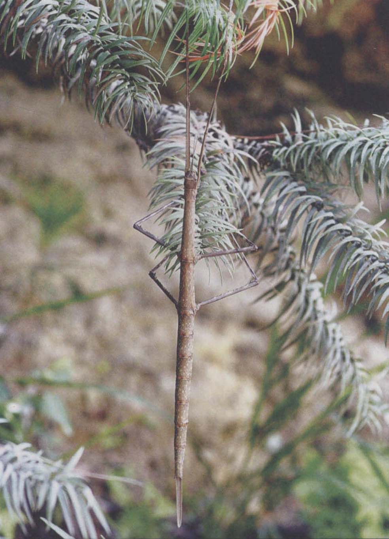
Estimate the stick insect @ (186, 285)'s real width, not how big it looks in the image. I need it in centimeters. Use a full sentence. A gripper closing on the stick insect @ (186, 285) needs an opening of about 4.2 centimeters.
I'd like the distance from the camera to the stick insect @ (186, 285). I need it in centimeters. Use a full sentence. The stick insect @ (186, 285) is at a depth of 26.9 centimeters.
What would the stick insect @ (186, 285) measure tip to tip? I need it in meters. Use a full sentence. The maximum extent of the stick insect @ (186, 285) is roughly 0.196 meters.
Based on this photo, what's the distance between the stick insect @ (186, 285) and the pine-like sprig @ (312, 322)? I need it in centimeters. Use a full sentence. Between the stick insect @ (186, 285) and the pine-like sprig @ (312, 322), the distance is 6.7 centimeters.
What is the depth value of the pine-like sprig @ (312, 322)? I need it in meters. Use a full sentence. The pine-like sprig @ (312, 322) has a depth from the camera of 0.304 meters.
